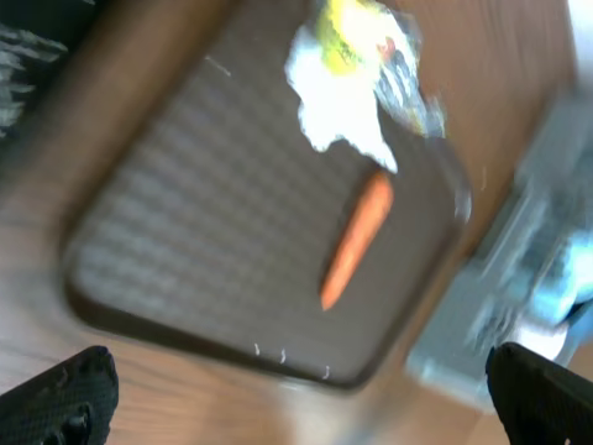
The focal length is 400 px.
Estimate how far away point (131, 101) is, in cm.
23.4
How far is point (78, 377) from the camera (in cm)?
8.3
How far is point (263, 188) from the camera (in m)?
0.315
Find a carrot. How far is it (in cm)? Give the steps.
Pixel: (374, 203)
Endpoints: (323, 308), (387, 178)
Apparent span = √((387 − 323)² + (308 − 178)²) = 145 px
Actual span ≈ 14.7 cm
Distance = focal length × actual span ÷ apparent span = 400 × 14.7 ÷ 145 = 40.6 cm
